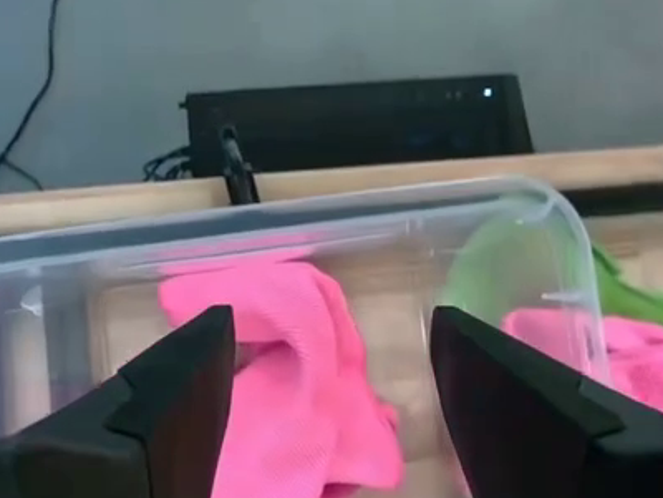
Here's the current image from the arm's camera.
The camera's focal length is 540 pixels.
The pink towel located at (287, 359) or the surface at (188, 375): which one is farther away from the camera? the pink towel located at (287, 359)
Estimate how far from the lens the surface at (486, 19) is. roughly 122.2 centimeters
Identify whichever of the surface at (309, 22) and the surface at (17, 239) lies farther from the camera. the surface at (309, 22)
